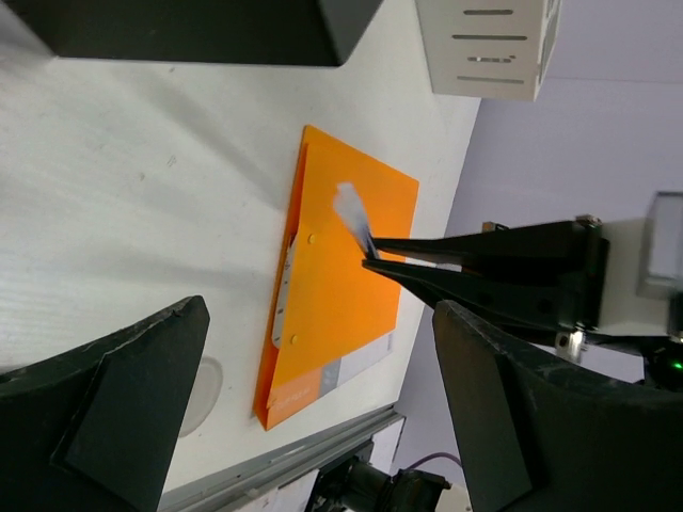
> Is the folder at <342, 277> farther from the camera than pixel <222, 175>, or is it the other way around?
The folder at <342, 277>.
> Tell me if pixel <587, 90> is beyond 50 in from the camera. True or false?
False.
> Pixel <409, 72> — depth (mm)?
474 mm.
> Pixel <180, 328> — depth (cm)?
12.7 cm.
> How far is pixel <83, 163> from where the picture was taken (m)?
0.181 m.
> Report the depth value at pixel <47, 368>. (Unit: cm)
8.3 cm.
